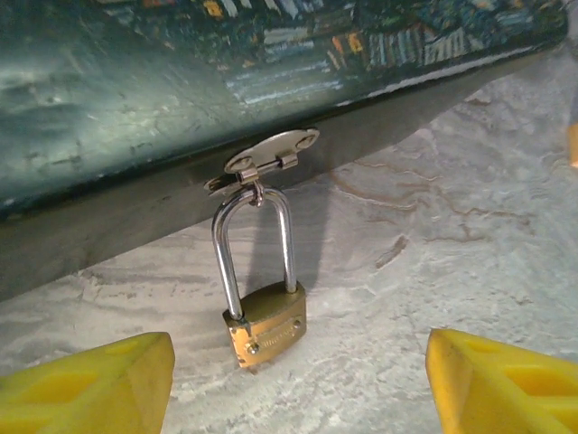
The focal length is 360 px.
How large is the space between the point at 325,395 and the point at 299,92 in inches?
4.97

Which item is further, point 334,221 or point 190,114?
point 334,221

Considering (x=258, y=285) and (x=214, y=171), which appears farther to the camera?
(x=258, y=285)

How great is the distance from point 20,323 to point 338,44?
0.419 ft

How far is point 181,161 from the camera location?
6.3 cm

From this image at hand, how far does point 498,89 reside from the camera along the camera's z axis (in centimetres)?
22.7

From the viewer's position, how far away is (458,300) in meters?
0.181

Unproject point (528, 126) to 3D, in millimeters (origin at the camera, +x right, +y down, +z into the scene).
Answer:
(159, -60, 230)

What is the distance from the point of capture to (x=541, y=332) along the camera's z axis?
0.645 ft

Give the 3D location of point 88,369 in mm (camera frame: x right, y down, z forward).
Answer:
(-40, 30, 70)

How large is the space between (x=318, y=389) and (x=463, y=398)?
8.8 cm

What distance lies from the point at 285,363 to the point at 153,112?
117mm

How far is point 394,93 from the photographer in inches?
3.28

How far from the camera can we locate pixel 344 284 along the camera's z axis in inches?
6.44

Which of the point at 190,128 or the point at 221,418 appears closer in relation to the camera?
the point at 190,128

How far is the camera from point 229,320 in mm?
117

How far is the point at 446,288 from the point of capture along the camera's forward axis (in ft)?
0.595
